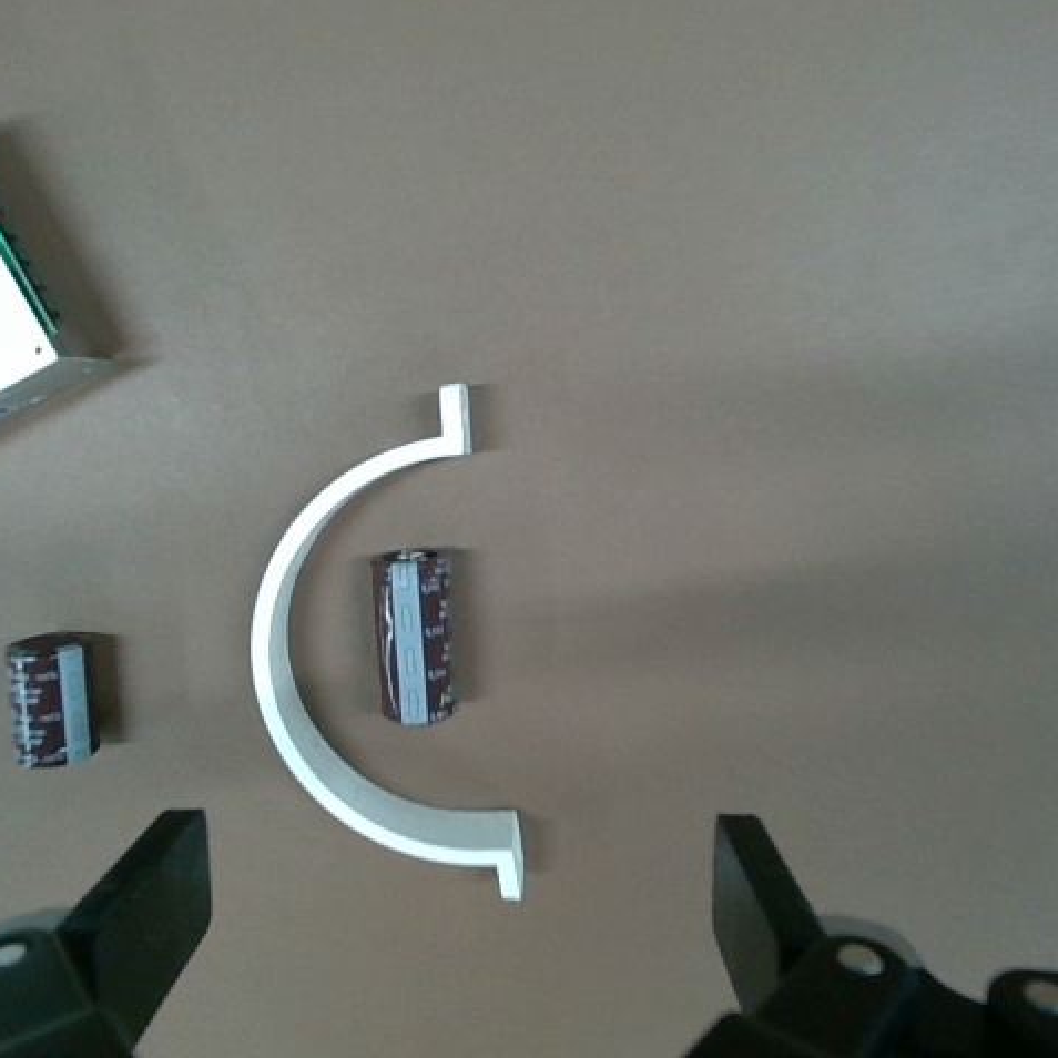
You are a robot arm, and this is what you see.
What's the distance to the electrolytic capacitor at (415, 633) from the camera position? 312 millimetres
What's the distance to the white curved bracket at (273, 635) from the camera position? 325 millimetres
Edge to edge, how wide is the electrolytic capacitor at (415, 633)? 28 millimetres
What is the longest dimension of the electrolytic capacitor at (415, 633)? 64 millimetres
